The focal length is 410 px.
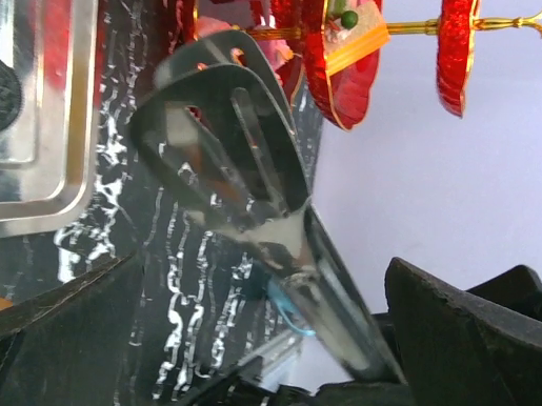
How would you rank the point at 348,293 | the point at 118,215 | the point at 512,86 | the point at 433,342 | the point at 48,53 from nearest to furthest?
the point at 433,342
the point at 348,293
the point at 48,53
the point at 118,215
the point at 512,86

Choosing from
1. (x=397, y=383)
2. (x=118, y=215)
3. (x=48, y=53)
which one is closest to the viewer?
(x=397, y=383)

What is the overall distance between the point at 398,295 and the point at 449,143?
676 mm

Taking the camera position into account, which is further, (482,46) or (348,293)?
(482,46)

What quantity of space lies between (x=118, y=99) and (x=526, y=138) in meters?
0.65

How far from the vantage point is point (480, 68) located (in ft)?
2.33

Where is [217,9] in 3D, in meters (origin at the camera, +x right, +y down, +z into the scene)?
(-0.055, -0.198, 0.424)

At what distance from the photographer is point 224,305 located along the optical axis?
0.54 meters

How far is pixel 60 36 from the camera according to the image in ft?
0.91

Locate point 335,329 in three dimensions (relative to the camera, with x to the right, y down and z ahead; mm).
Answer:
(27, 54, 175)

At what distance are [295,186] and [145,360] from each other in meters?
0.35

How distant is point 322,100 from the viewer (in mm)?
374

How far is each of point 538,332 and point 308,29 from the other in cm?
31.5

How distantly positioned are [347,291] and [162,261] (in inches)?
11.19

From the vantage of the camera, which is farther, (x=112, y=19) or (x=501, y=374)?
(x=112, y=19)

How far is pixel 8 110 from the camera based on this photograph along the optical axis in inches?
9.44

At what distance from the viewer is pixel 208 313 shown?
510 millimetres

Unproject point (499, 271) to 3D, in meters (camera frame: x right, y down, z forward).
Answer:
(0.385, 0.116, 0.693)

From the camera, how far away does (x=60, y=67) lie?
0.919ft

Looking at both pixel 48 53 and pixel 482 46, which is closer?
pixel 48 53

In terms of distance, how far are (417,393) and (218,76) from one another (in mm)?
101

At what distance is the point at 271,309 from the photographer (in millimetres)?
690

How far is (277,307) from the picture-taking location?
2.345ft
